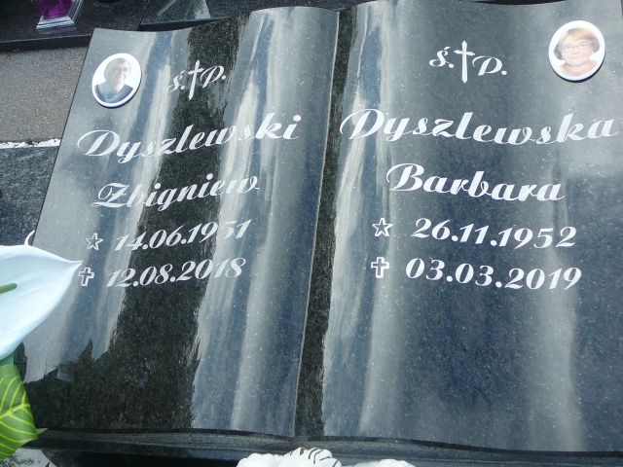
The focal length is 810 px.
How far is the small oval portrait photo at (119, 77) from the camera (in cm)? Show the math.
Opposite edges: (116, 53), (116, 107)
Actual size: about 7.1 cm
Apparent size = 107 - 53 = 54 px
Depth = focal length * actual size / apparent size = 810 * 7.1 / 54 = 106.5 cm
